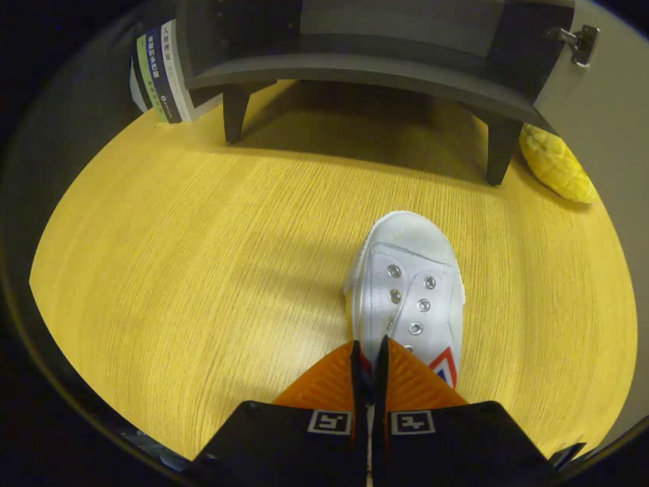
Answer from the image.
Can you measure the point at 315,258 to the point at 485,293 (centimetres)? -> 14.3 centimetres
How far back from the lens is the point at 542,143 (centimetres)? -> 19.8 centimetres
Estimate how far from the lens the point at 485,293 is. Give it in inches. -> 6.8 inches
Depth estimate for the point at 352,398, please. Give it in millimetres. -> 85 millimetres
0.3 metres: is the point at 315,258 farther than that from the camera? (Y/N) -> N
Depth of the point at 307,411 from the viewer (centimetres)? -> 7.2 centimetres
